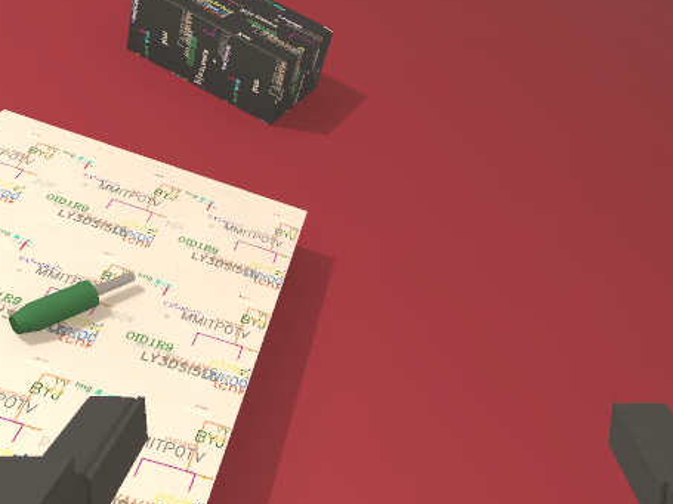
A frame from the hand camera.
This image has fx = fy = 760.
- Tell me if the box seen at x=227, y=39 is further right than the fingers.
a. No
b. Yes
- a
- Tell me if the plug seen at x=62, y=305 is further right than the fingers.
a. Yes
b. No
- b
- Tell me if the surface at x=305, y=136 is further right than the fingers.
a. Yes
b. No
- b
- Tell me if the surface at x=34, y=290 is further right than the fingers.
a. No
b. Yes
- a
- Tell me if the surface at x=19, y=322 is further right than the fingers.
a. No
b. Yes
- a
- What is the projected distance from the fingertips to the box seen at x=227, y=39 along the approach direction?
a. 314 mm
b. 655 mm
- a
